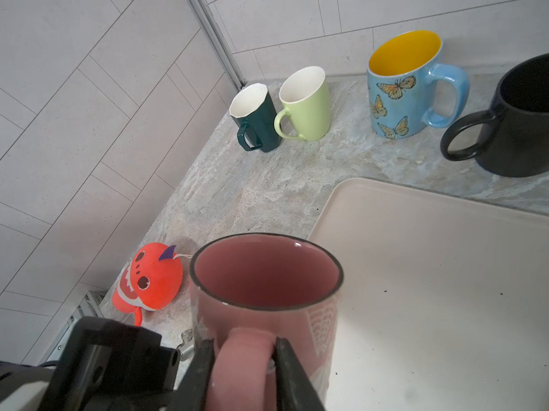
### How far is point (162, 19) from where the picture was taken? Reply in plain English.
It's roughly 56.2 cm from the lens.

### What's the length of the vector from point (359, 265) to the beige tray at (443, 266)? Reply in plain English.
I'd say 9.3 cm.

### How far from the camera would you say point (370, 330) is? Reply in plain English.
It's roughly 30.0 cm from the lens.

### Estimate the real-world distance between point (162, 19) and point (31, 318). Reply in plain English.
I get 74.7 cm.

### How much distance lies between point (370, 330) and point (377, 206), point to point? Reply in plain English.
Somewhere around 16.8 cm.

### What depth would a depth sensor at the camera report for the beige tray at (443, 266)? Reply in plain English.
Roughly 30.9 cm from the viewpoint.

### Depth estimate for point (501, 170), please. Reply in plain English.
The camera is 33.6 cm from point (501, 170).

